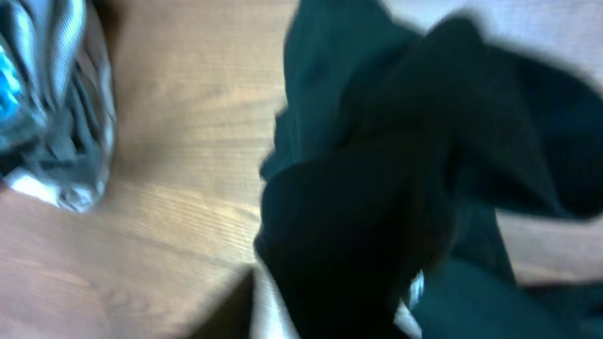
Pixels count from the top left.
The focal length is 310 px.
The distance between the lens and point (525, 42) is 9 inches.
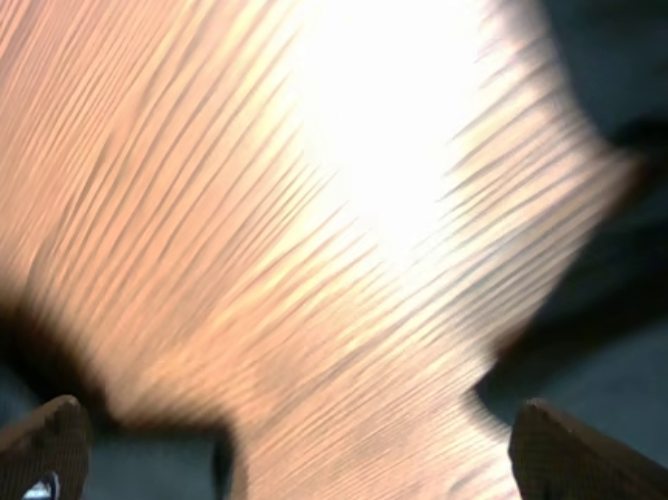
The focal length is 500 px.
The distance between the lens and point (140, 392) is 14 inches.
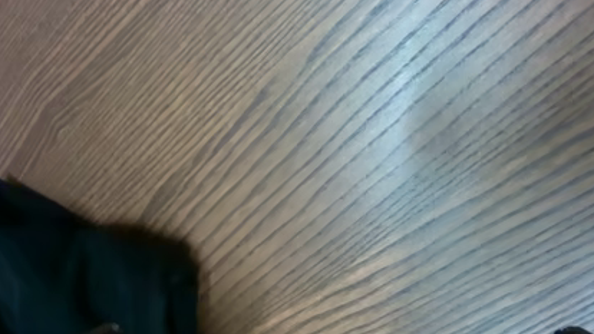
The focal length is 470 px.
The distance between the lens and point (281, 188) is 12 inches.
